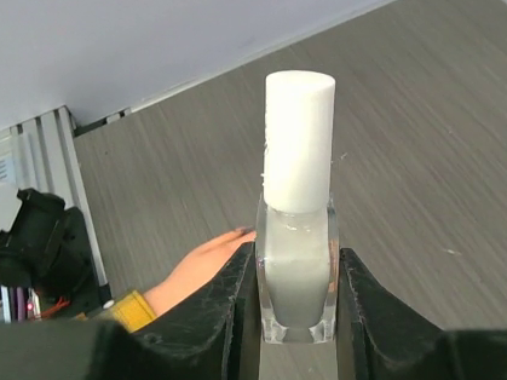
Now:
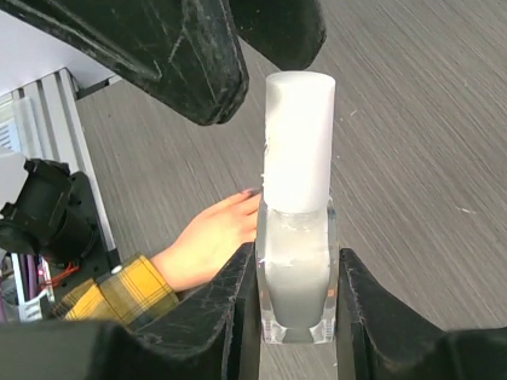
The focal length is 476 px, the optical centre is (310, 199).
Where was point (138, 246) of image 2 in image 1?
[130, 282]
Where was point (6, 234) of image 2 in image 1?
[6, 264]
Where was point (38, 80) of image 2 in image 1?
[37, 117]
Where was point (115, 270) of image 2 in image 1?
[107, 305]
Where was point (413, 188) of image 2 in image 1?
[400, 229]
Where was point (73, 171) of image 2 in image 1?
[68, 206]
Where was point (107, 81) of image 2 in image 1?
[104, 120]
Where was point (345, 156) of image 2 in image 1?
[335, 197]
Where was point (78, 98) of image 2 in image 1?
[75, 136]
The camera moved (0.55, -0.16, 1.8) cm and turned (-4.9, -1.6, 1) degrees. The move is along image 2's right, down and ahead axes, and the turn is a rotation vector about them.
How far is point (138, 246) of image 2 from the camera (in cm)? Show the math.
In image 1: (130, 282)
Lens distortion: small
Without the rotation = (130, 282) rotated by (4.9, 1.6, -1) degrees = (148, 243)
Shift in x = 148 - 138 = 10 px
Pixels from centre = 148 - 310 = -162 px
Depth = (focal length * move right - pixels from centre * move ahead) / shift = (476 * 0.55 - (-162) * 1.8) / 10 = (261.8 - (-291.6)) / 10 = 553.4 / 10 = 55.3 cm
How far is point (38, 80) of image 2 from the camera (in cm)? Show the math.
In image 1: (37, 117)
Lens distortion: small
Without the rotation = (37, 117) rotated by (4.9, 1.6, -1) degrees = (48, 81)
Shift in x = 48 - 38 = 10 px
Pixels from centre = 48 - 310 = -262 px
Depth = (focal length * move right - pixels from centre * move ahead) / shift = (476 * 0.55 - (-262) * 1.8) / 10 = (261.8 - (-471.6)) / 10 = 733.4 / 10 = 73.3 cm
